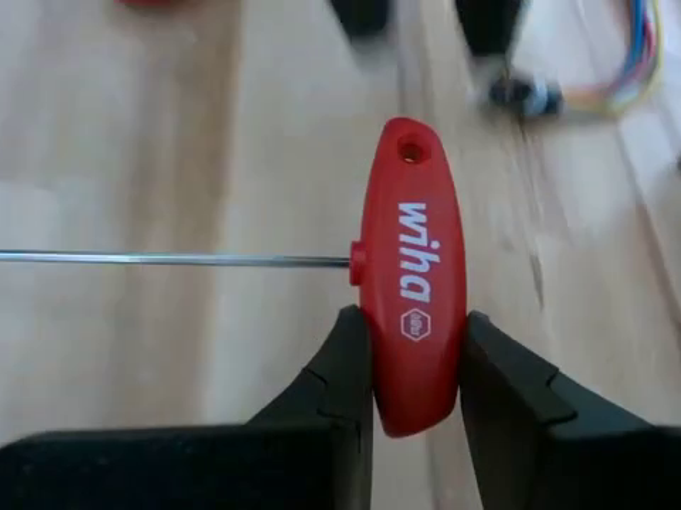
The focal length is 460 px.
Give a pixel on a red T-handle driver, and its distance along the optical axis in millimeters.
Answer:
[414,276], 100 millimeters

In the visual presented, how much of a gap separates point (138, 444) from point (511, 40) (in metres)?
0.143

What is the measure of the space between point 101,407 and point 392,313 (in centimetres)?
7.7

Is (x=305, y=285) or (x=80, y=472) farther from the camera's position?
(x=305, y=285)

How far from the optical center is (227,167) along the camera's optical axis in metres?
0.158

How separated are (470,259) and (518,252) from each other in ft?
0.088

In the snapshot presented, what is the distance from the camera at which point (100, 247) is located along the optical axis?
0.438 ft

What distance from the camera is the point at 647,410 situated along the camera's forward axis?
18.0 cm

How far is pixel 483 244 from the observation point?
0.184 metres

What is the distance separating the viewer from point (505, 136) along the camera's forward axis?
0.713 feet

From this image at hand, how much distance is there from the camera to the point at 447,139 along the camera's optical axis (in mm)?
202

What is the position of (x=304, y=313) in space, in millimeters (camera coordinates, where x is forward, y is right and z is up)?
(146, -11, -19)

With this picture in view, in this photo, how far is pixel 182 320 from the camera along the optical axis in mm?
133

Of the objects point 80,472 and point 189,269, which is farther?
point 189,269

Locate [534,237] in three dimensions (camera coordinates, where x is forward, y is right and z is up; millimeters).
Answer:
(196, 86, 8)

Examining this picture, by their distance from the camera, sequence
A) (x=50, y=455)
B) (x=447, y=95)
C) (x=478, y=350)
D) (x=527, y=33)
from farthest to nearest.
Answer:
(x=527, y=33) > (x=447, y=95) > (x=478, y=350) > (x=50, y=455)

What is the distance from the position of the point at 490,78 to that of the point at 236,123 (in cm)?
13.9

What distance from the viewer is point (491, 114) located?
0.724 feet
